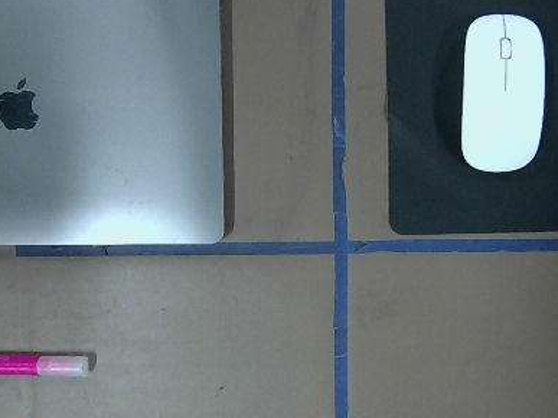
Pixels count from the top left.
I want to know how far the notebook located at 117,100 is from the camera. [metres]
0.514 m

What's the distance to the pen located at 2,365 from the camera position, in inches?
20.6 in

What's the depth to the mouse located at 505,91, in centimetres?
47.6 cm

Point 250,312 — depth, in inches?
20.4 in

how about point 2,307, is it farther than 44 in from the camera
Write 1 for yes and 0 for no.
0

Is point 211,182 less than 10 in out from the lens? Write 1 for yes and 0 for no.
0

